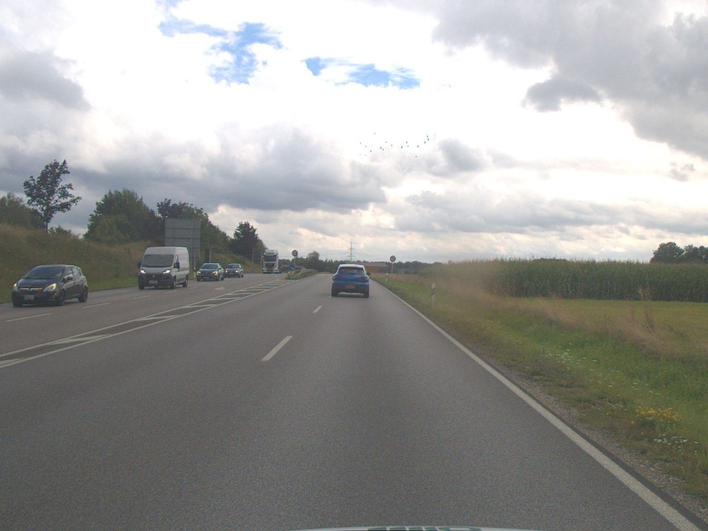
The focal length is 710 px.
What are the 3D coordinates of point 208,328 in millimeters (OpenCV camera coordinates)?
(-3527, 1459, 17495)

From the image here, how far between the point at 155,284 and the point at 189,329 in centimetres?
2642

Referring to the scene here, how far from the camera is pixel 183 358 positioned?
1182 centimetres

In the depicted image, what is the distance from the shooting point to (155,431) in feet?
22.1

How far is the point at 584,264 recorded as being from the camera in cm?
4628

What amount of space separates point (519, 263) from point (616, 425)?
39.2 m

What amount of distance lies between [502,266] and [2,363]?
37.2 m

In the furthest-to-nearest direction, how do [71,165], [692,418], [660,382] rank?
[71,165], [660,382], [692,418]

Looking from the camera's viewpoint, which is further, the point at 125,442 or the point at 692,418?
the point at 692,418

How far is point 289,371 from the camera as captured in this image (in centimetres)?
1039

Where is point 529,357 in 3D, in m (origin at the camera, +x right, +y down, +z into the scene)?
(3.19, 1.60, 12.91)

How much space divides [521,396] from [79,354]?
25.6 feet

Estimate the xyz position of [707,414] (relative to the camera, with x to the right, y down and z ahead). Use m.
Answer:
(4.21, 1.69, 8.33)

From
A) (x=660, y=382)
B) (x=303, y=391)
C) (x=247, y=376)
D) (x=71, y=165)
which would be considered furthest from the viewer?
(x=71, y=165)

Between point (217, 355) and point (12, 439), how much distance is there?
5.84 meters

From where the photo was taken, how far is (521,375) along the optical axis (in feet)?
34.7

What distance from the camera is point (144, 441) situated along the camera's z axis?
6267 mm

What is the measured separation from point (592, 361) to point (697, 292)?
36.6m

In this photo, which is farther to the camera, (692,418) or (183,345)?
(183,345)

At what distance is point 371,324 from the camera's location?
19421 mm

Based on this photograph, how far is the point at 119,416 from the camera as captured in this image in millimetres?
7429

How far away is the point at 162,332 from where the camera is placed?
16535 mm

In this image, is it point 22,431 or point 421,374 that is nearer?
point 22,431
